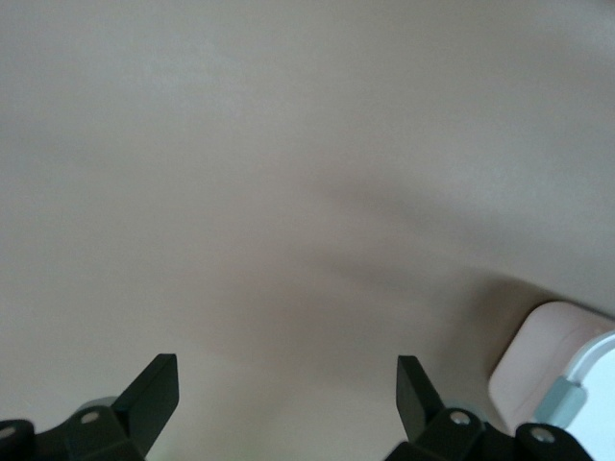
In this image, the depth of the point at x=437, y=70 is roughly 47.6 centimeters.
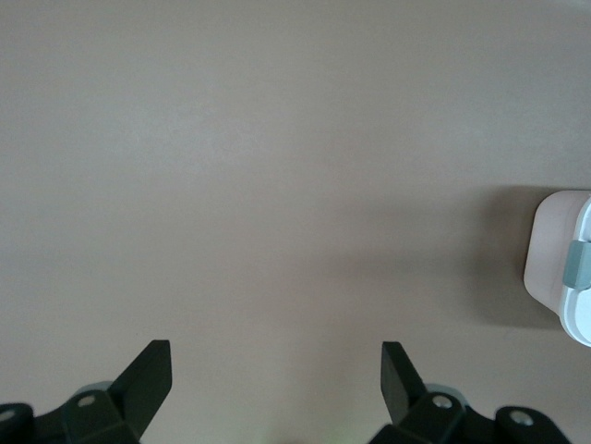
In this image, the depth of the point at x=331, y=331 is roughly 65.7 centimeters.
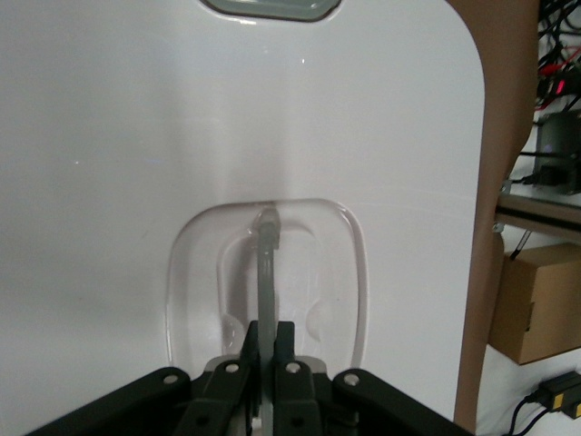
In this image, the depth of the point at x=539, y=53 is roughly 49.9 centimeters.
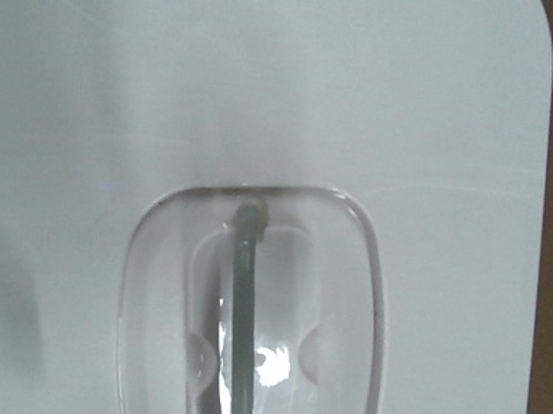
In this image, the depth of the point at x=390, y=70 is roughly 20.2 centimeters.
